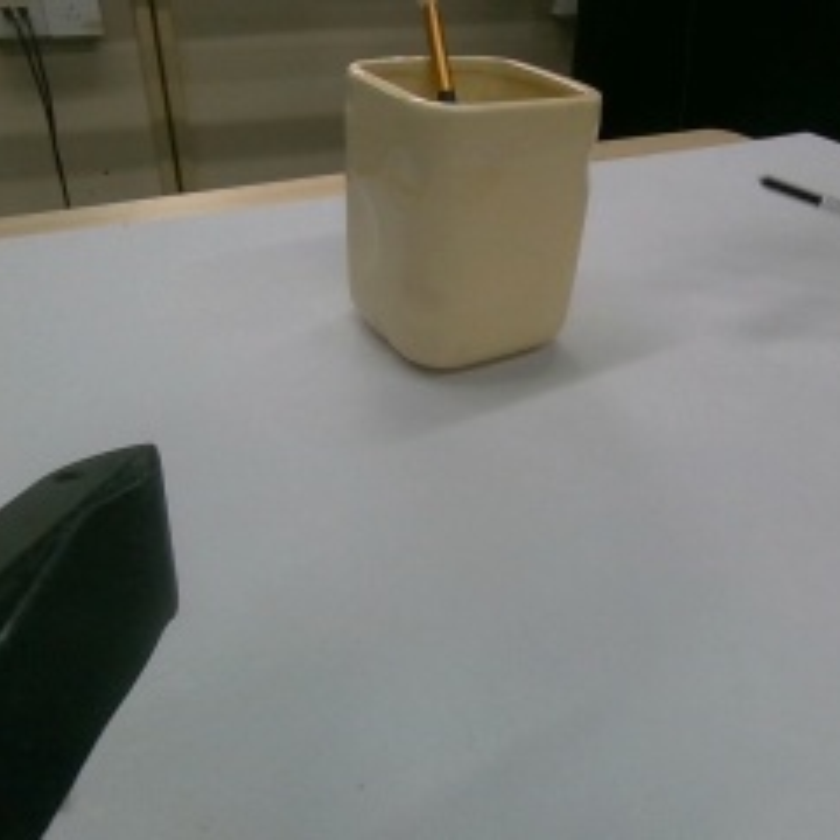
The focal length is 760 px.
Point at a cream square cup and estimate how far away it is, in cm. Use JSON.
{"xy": [467, 173], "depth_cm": 26.7}
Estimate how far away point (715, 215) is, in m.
0.505
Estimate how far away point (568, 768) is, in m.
0.181
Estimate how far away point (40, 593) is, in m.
0.064
